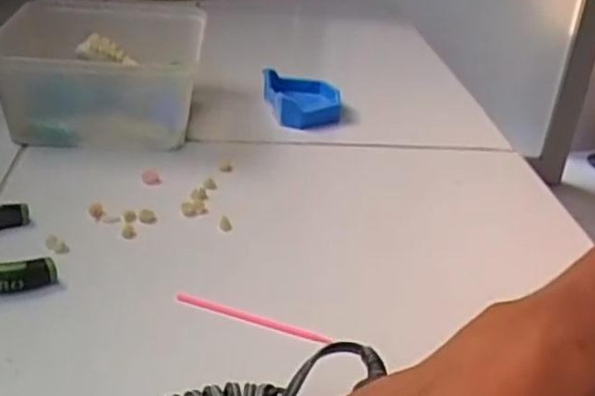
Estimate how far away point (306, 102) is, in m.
0.624
